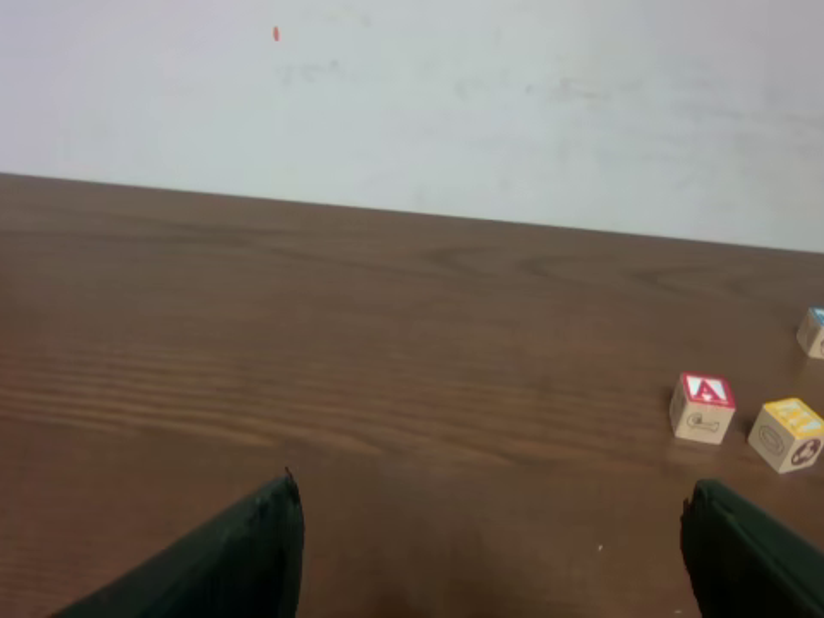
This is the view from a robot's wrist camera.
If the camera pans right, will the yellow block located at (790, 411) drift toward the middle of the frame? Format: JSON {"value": "yes"}
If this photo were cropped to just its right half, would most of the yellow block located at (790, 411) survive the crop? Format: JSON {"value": "yes"}
